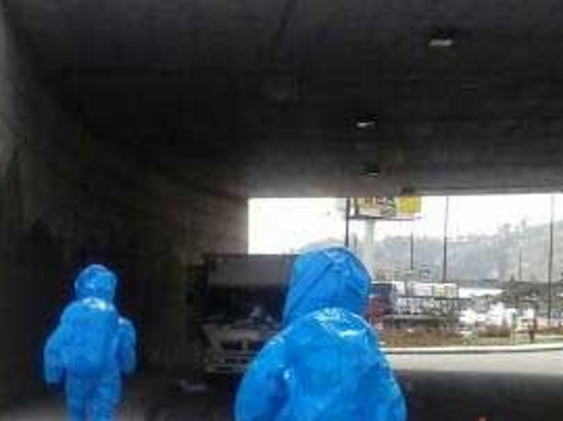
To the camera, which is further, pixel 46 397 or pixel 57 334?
pixel 46 397

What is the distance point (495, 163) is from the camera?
107ft

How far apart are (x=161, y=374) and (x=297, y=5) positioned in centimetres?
1590

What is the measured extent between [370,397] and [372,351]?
0.22 meters

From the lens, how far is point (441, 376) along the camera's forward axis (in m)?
36.0

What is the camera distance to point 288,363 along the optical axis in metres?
6.40

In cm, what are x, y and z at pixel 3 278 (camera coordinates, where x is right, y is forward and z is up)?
(-344, 1729, -85)

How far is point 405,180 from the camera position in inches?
1464

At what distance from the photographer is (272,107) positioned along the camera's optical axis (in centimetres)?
2394

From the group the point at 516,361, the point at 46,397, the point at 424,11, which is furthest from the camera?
the point at 516,361

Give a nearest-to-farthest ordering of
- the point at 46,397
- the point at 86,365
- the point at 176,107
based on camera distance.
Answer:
1. the point at 86,365
2. the point at 46,397
3. the point at 176,107

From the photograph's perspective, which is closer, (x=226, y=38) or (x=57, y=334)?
(x=57, y=334)

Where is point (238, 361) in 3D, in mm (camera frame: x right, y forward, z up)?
(-834, 26638, -2944)

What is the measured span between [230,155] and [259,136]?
11.9 ft

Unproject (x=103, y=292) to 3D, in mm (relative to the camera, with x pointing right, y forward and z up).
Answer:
(-1562, 12164, -728)

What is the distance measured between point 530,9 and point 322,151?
14466 mm

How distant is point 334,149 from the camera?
30.3m

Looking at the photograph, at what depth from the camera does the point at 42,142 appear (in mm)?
20331

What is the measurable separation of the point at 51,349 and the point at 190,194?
26091mm

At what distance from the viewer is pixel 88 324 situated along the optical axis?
11.9 metres

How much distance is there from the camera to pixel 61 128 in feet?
73.8

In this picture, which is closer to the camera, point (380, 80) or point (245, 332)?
point (380, 80)

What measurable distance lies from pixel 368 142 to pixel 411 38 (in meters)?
10.9
